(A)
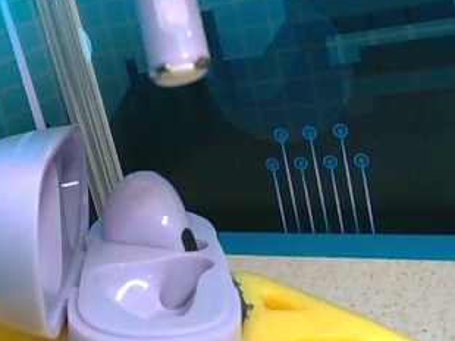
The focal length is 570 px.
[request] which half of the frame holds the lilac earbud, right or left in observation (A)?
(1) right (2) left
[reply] 2
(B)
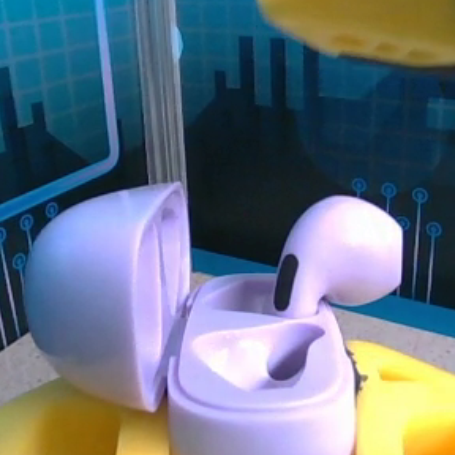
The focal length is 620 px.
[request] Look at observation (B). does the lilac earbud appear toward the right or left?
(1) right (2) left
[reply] 1
